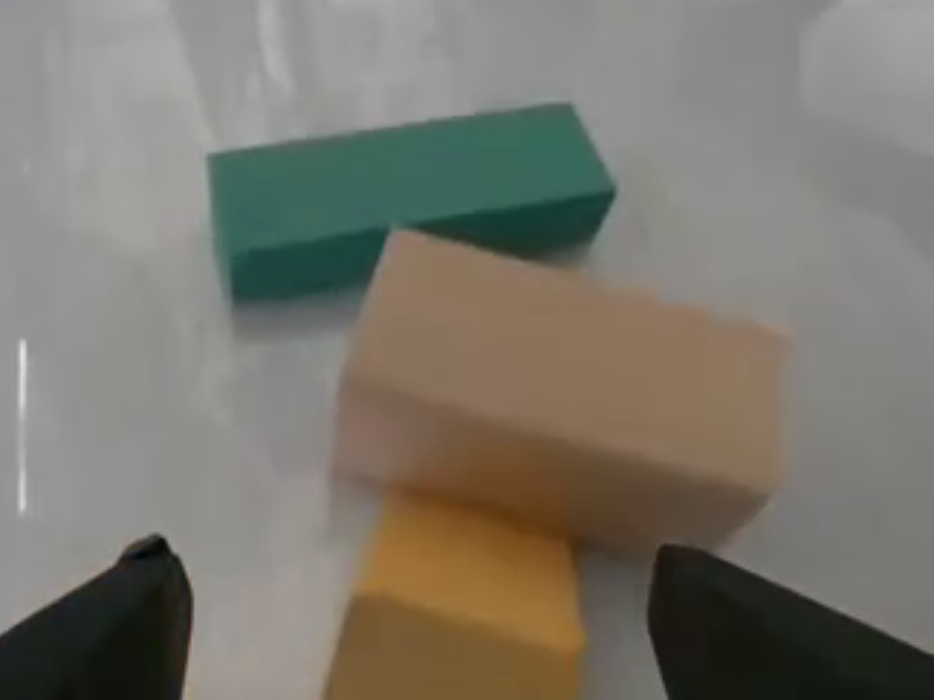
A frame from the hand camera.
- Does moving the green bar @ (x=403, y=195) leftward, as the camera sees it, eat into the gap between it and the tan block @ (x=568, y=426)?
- no
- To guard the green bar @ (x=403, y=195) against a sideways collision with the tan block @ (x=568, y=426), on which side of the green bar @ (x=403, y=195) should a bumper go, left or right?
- right
